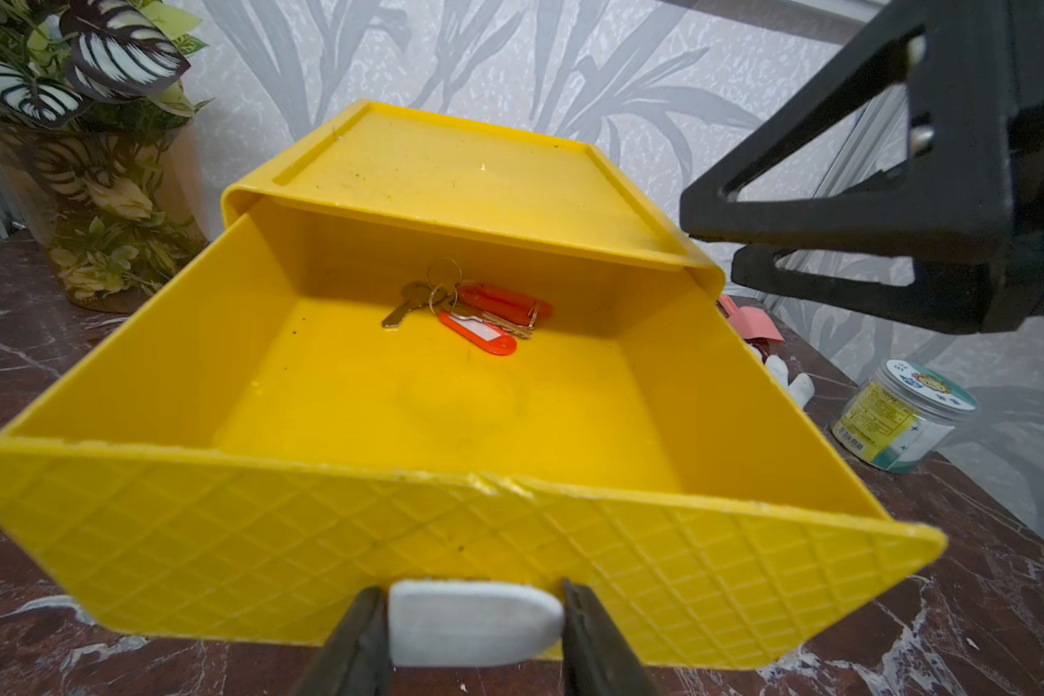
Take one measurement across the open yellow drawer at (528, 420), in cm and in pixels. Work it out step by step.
Physical size: about 18.2 cm
Edges: (281, 643), (709, 259)
Size in pixels = sqrt((709 - 281)^2 + (643 - 259)^2) = 575 px
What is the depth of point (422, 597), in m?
0.083
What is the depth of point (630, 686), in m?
0.065
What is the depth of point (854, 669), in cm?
28.5
